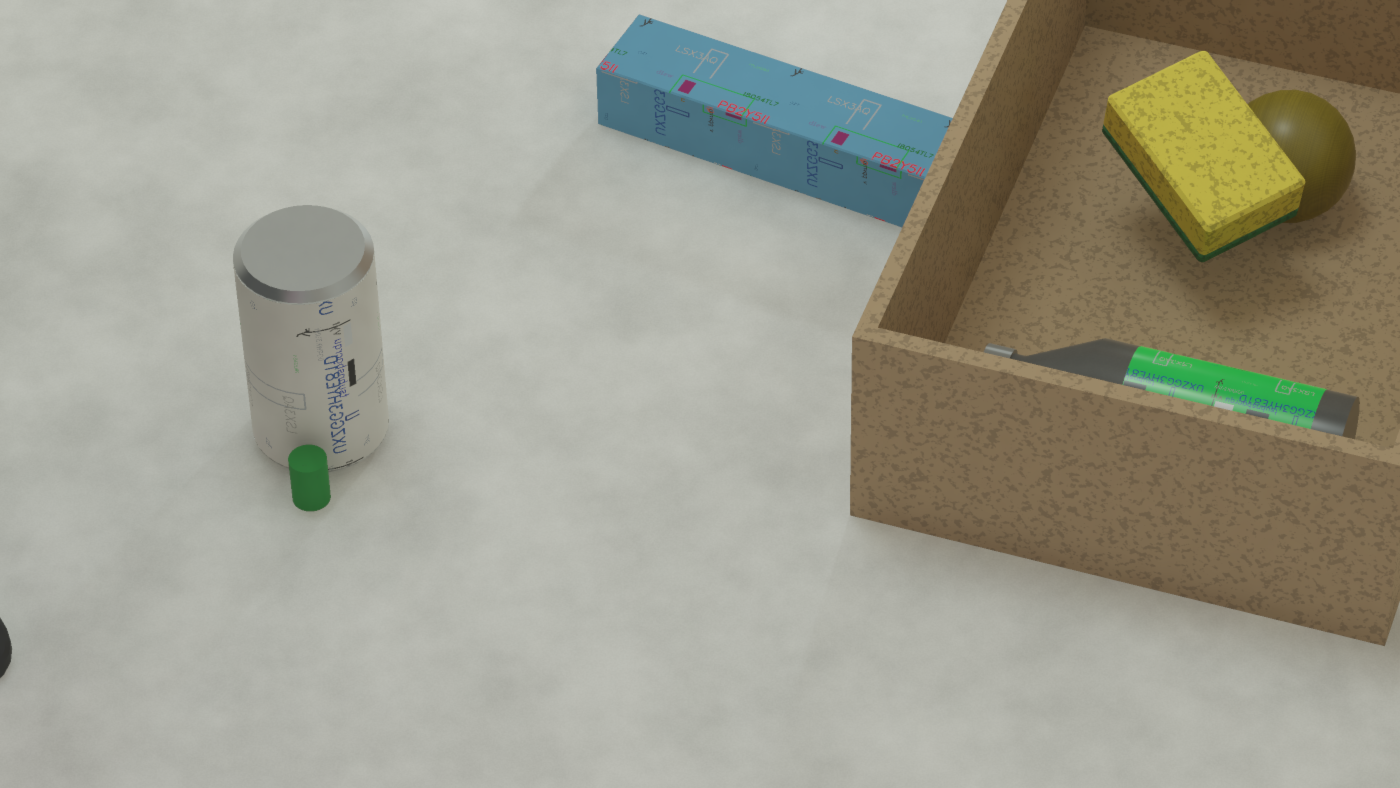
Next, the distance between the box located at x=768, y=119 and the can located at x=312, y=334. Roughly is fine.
0.3 m.
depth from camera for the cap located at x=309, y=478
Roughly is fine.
2.3 m.
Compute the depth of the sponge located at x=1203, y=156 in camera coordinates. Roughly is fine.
2.3 m.
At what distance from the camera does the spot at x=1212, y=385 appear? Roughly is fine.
2.2 m.
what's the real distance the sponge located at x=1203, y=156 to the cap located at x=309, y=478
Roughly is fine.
0.5 m.
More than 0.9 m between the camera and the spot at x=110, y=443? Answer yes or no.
Yes.
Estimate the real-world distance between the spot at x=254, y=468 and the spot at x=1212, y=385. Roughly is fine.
0.5 m.
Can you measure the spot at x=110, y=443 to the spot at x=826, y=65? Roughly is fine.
0.4 m.
